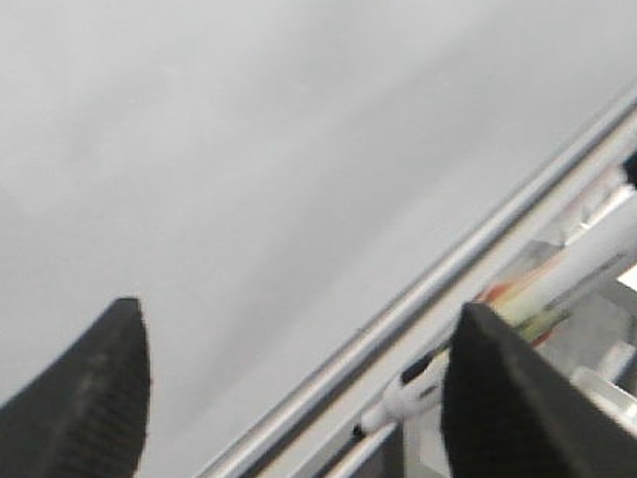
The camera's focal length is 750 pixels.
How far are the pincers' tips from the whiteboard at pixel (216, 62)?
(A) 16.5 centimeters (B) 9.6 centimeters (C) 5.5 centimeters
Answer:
(A)
